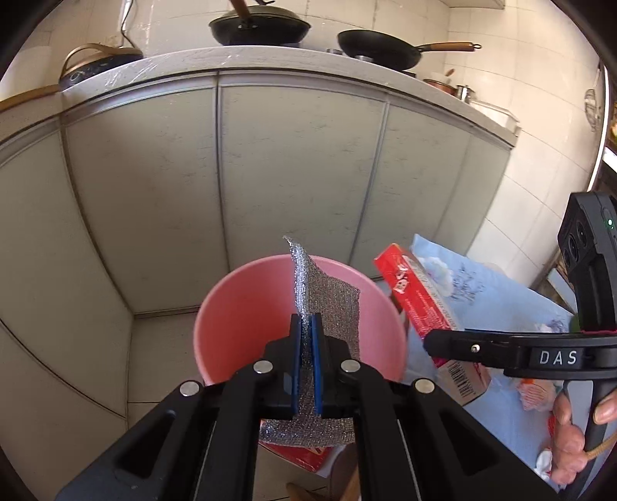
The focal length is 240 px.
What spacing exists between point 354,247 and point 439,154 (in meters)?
0.430

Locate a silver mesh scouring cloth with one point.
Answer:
[328, 304]

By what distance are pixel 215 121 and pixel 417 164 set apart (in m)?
0.572

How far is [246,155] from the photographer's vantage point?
0.477 meters

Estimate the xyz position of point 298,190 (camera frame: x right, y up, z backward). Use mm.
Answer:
(-22, 177, -579)

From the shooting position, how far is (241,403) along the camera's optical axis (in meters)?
0.060

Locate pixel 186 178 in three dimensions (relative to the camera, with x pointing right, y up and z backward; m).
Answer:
(-0.276, 0.187, -0.469)

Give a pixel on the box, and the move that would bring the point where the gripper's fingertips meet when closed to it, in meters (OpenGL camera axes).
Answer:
(420, 304), offset (0.096, -0.002, -0.053)

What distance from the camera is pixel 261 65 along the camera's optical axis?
0.340 m

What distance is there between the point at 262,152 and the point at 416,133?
0.434 m

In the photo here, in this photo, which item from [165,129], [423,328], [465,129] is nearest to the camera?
[423,328]

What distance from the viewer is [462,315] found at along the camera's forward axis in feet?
0.908

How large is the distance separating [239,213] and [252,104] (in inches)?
10.58

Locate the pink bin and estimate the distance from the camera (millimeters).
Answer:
[239, 320], 305 millimeters

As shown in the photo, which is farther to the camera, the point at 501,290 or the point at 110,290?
the point at 110,290

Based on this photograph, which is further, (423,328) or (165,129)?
(165,129)

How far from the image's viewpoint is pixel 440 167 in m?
0.661

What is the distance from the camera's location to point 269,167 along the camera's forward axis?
515 millimetres

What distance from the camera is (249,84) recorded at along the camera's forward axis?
371 mm

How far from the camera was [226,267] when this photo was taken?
674mm
